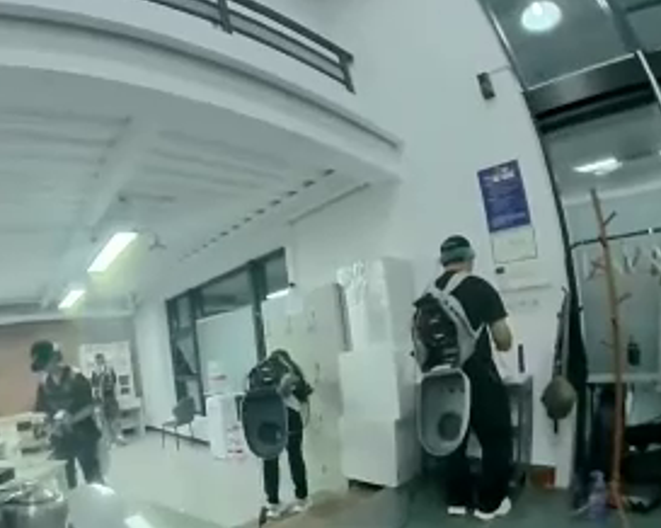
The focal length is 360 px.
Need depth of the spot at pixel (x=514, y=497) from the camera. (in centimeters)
Depth: 212.8 centimeters.
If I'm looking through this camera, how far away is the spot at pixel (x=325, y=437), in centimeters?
Roughly 290.5 centimeters.
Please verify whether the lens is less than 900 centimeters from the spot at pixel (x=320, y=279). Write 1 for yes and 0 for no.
1
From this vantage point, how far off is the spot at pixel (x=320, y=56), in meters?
Roughly 3.320 meters from the viewpoint.
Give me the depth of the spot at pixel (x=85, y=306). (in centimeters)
460.1 centimeters.
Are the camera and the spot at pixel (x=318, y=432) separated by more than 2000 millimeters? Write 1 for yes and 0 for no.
1
